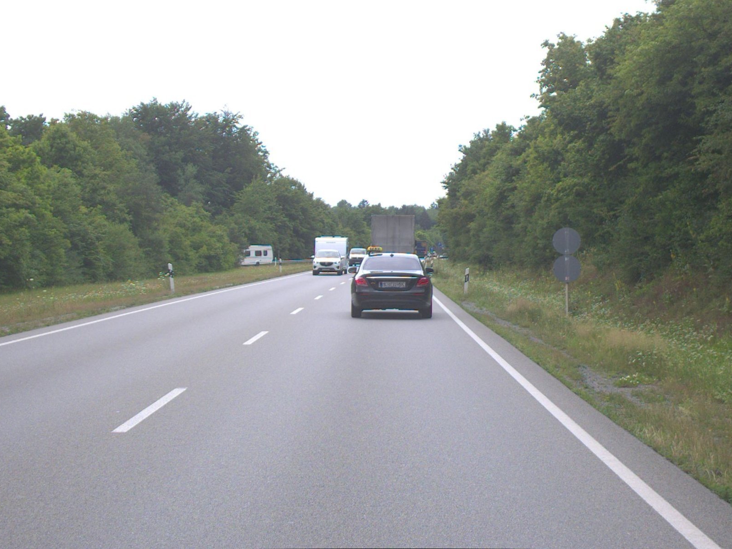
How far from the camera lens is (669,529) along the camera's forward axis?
858 cm

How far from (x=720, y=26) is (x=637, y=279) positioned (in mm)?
14813

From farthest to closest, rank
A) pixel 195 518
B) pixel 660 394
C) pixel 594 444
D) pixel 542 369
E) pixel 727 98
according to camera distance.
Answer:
pixel 727 98, pixel 542 369, pixel 660 394, pixel 594 444, pixel 195 518

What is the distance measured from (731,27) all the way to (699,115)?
519 cm

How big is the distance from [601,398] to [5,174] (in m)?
58.6

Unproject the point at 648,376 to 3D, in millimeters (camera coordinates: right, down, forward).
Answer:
(3430, 1232, 18969)

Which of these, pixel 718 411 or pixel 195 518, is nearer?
pixel 195 518

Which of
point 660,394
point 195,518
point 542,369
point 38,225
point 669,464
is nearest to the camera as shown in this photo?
point 195,518

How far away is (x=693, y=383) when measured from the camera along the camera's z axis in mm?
18181

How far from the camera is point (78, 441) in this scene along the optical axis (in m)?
12.4

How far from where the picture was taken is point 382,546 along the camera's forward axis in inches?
320

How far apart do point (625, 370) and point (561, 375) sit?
1374 millimetres

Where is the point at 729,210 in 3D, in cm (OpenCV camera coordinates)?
(732, -129, 3145)

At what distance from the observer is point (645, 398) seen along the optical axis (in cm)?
1673

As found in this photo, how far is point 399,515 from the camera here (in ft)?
29.4

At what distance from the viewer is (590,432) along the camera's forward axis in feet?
43.0

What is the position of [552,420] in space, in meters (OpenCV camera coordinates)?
(1.68, 1.30, 14.08)

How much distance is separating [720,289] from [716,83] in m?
5.13

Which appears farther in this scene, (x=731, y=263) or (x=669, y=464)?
(x=731, y=263)

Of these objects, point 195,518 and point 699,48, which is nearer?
point 195,518

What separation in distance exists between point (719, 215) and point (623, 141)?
949cm

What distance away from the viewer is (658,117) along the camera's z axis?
3594 centimetres

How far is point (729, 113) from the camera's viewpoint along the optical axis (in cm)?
2847
